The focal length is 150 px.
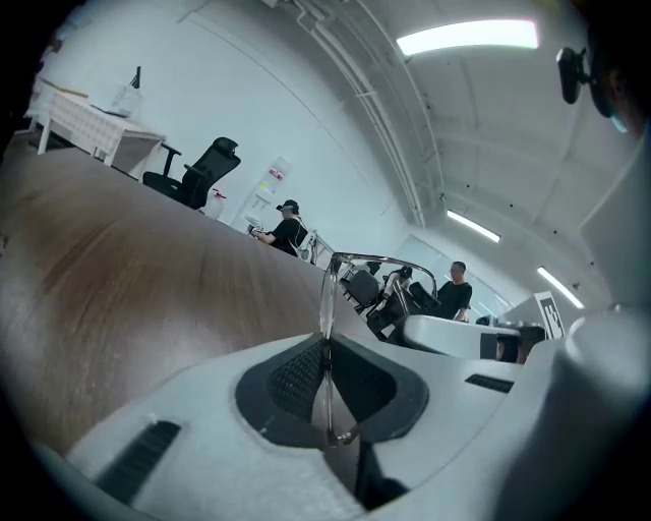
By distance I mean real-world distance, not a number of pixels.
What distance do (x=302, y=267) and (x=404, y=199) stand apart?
4.14 m

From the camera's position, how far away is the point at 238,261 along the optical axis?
386mm

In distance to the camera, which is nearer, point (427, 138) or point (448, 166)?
point (427, 138)

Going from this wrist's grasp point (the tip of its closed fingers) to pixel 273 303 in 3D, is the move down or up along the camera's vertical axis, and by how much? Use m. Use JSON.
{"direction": "down", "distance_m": 0.057}

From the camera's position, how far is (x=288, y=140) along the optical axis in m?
1.81

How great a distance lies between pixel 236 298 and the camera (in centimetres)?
28.0

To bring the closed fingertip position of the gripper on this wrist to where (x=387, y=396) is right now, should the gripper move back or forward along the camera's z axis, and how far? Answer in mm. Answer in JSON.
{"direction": "back", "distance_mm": 49}

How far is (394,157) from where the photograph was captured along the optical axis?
2.39 meters

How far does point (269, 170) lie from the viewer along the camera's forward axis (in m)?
1.81

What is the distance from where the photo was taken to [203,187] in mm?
1113

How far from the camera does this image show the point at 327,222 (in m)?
2.88

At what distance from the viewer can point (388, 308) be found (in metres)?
1.53

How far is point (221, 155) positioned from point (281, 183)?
0.97 metres

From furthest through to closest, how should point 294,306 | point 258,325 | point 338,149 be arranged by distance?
point 338,149
point 294,306
point 258,325

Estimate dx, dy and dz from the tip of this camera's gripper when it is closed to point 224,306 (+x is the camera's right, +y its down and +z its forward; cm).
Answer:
(-19.1, 3.6, 13.2)

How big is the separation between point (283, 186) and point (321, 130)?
1055 millimetres

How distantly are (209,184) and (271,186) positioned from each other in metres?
0.87

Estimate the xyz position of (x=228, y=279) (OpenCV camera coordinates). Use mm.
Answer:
(-214, 48, 305)

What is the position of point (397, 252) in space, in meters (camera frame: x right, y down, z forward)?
(2.146, -0.143, 4.385)

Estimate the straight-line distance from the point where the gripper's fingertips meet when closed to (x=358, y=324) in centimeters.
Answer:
53.1

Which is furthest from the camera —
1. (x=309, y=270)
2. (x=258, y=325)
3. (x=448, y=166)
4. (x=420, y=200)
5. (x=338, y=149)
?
(x=420, y=200)

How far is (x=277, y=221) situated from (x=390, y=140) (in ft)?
7.54

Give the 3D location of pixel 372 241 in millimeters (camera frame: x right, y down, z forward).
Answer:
(1234, -420, 3933)

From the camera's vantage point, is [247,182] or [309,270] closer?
[309,270]

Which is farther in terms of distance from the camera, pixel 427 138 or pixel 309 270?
pixel 427 138

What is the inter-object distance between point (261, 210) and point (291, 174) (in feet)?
2.29

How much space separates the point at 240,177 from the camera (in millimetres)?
1757
